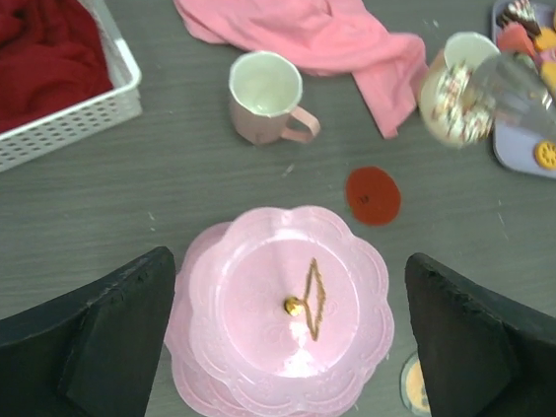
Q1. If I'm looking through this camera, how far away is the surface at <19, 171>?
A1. 53.8 cm

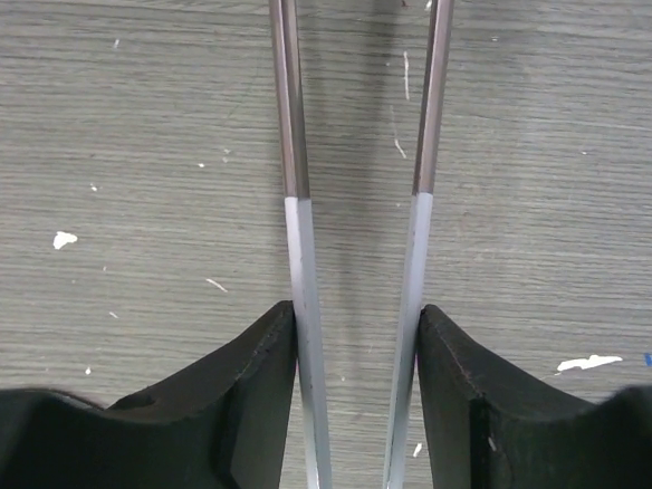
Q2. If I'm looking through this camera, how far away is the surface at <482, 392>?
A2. 7.6 cm

